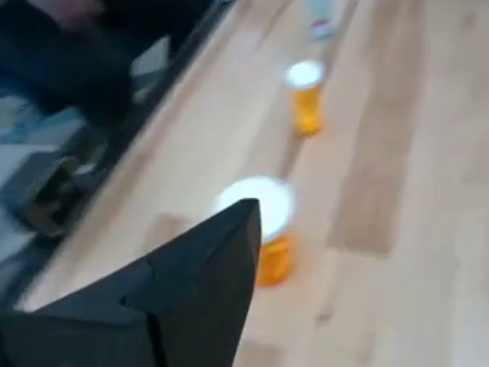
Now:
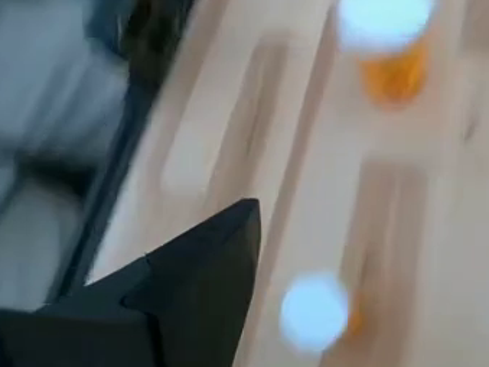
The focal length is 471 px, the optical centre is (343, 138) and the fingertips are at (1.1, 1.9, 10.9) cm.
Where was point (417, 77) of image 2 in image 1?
[286, 266]
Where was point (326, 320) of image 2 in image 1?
out of view
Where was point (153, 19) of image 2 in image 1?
[67, 187]
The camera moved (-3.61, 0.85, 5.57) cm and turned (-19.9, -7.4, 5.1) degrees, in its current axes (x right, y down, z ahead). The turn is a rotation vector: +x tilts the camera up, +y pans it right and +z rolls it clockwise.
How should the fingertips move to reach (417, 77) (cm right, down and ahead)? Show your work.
In image 1: (286, 266)
Lens distortion: small
With the camera's turn undone = (286, 266) rotated by (19.9, 7.4, -5.1) degrees = (352, 101)
Parallax in x = 352 - 417 = -65 px
Pixels from centre = 352 - 343 = 9 px
Depth = (focal length · move right - pixels from centre · move ahead) / parallax = (471 · (-3.61) - 9 · 5.57) / (-65) = (-1700.31 - 50.13) / (-65) = -1750.44 / (-65) = 26.9 cm
Right of the camera = (x - centre x) · depth / focal length = (417 - 343) · 26.9 / 471 = 4.2 cm
Down from the camera = (y - centre y) · depth / focal length = (77 - 138) · 26.9 / 471 = -3.5 cm
Offset = (right, down, depth) - fingertips = (4.2, -3.5, 26.9) - (1.1, 1.9, 10.9) = (3.1, -5.4, 16.0) cm
If I closed now, would that point be between the fingertips? no
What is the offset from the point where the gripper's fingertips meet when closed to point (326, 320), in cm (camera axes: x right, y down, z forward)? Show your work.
In image 1: out of view, so can't triangulate
Depth ≈ 17.9 cm
Right of the camera = (x - centre x) · depth / focal length = (326 - 343) · 17.9 / 471 = -0.6 cm
Down from the camera = (y - centre y) · depth / focal length = (320 - 138) · 17.9 / 471 = 6.9 cm
Offset = (right, down, depth) - fingertips = (-0.6, 6.9, 17.9) - (1.1, 1.9, 10.9) = (-1.7, 5.0, 7.0) cm
If I closed now, would that point be between the fingertips? no
